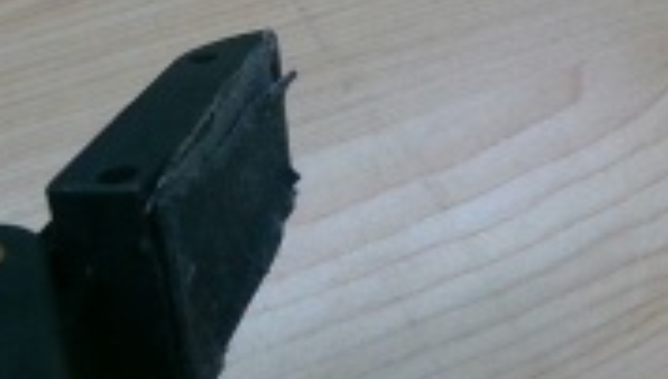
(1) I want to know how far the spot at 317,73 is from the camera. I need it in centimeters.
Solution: Looks like 24.2 cm.
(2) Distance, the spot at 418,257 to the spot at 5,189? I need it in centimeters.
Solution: The distance is about 10.2 cm.
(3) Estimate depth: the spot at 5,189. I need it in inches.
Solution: About 8.6 in from the camera.
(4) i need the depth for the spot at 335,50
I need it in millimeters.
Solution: The depth is 247 mm.
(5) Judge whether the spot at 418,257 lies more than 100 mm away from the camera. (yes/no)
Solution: yes
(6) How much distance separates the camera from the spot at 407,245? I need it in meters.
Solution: It's roughly 0.210 m from the lens.
